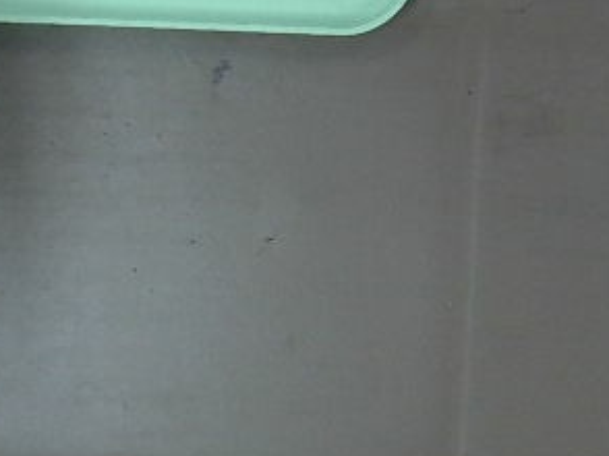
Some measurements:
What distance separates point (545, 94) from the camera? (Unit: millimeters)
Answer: 438 millimeters.
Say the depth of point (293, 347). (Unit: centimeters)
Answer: Around 47.5 centimeters.
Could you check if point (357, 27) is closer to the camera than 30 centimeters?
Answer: No.
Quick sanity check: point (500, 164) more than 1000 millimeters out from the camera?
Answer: No.
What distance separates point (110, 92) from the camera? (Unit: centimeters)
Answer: It's 46.1 centimeters away.
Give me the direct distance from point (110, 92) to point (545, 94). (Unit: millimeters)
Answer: Approximately 204 millimeters.
